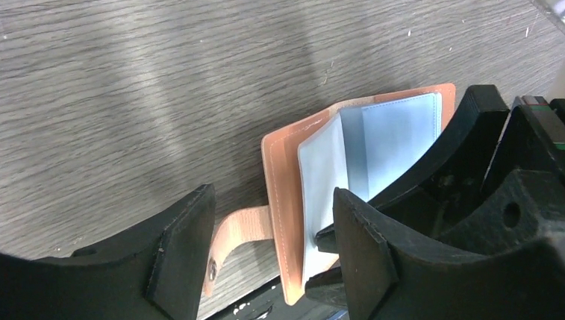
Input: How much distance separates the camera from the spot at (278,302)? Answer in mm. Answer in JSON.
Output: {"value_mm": 225}
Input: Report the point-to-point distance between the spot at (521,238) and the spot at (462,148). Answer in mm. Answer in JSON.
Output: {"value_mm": 53}
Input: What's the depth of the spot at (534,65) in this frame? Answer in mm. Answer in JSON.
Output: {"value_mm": 318}
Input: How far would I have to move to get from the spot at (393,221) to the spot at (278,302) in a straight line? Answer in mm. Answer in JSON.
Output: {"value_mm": 151}
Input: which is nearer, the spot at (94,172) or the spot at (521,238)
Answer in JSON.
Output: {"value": "spot at (521,238)"}
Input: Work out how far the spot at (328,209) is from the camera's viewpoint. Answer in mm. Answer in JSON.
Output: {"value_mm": 198}
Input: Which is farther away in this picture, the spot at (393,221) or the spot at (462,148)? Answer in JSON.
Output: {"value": "spot at (462,148)"}
